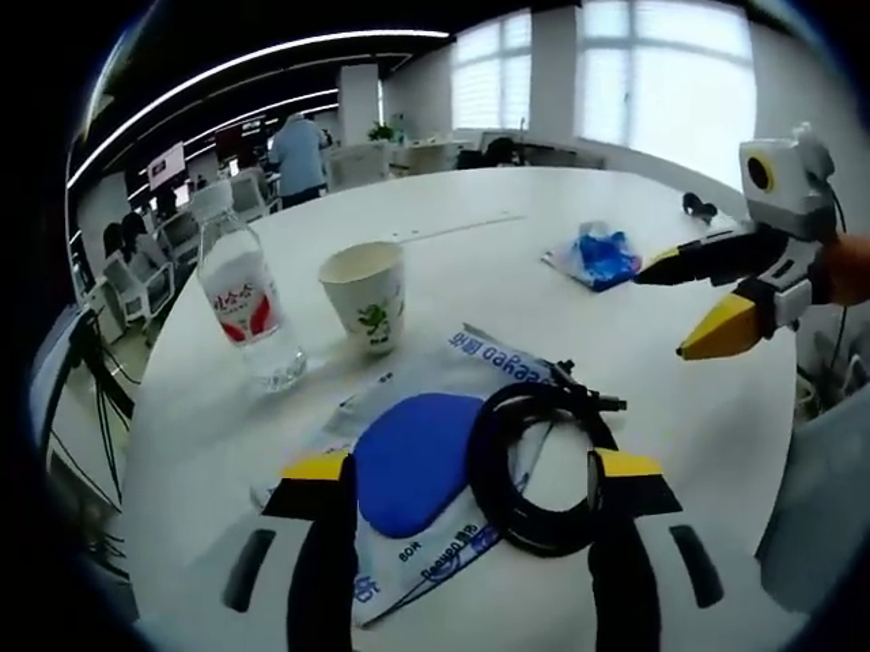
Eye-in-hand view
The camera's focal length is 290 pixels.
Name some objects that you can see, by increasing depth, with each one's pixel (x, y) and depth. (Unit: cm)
1. white plastic packaging bag: [393, 573], 11.1 cm
2. clear plastic bottle: [234, 276], 14.5 cm
3. blue oval pad: [411, 461], 16.3 cm
4. coiled black cable: [500, 421], 17.9 cm
5. white paper cup: [364, 283], 19.5 cm
6. blue plastic packet: [601, 257], 35.7 cm
7. white office chair: [252, 201], 163.0 cm
8. white office chair: [351, 166], 171.7 cm
9. green potted plant: [379, 132], 278.8 cm
10. white office chair: [420, 159], 308.1 cm

